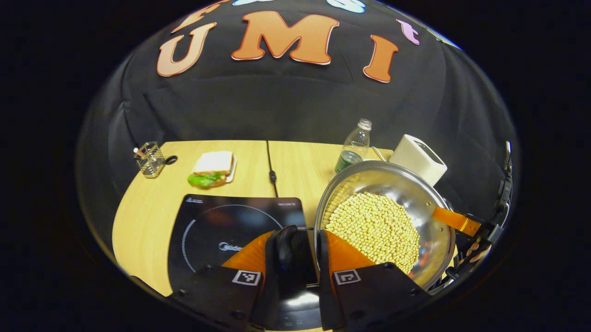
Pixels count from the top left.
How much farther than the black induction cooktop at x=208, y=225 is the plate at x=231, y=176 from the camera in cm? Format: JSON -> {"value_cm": 16.4}
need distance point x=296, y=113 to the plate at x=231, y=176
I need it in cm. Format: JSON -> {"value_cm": 36.7}
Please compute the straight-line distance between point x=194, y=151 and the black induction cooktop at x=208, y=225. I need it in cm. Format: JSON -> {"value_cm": 40.9}
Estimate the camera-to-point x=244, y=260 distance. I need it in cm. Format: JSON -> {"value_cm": 7.7}
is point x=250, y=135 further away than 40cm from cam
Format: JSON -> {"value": true}
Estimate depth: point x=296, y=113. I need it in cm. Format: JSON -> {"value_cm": 54.6}
